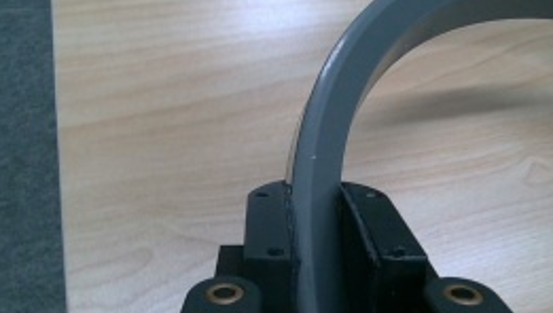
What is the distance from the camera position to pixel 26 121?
95.0 centimetres

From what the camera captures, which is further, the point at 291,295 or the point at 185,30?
the point at 185,30

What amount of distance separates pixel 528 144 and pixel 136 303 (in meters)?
0.184

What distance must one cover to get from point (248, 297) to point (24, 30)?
120.3 cm

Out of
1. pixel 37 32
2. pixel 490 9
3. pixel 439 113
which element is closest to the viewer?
pixel 490 9

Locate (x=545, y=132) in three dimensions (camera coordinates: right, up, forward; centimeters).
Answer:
(12.7, 1.1, 21.9)

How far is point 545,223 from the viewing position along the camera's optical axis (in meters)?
0.192

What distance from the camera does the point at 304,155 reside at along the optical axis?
0.106 m

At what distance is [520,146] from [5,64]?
1.093 m

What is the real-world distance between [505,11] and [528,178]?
77mm

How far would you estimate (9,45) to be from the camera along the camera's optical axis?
1050mm

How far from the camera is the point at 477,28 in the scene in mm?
252

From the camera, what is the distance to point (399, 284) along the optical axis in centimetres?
7.4

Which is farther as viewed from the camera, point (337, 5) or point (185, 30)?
point (337, 5)

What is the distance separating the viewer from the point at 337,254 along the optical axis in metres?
0.093

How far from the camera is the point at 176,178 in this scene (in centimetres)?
18.2

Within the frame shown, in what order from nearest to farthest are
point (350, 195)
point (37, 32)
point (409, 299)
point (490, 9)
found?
point (409, 299)
point (350, 195)
point (490, 9)
point (37, 32)

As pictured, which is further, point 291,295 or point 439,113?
point 439,113

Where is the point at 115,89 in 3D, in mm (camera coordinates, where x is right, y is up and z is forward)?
(-70, 29, 202)

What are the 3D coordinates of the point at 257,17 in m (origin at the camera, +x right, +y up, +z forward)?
(-0.010, 0.069, 0.236)

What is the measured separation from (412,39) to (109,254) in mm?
126

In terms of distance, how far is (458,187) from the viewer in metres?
0.196

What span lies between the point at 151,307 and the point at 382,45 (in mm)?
113
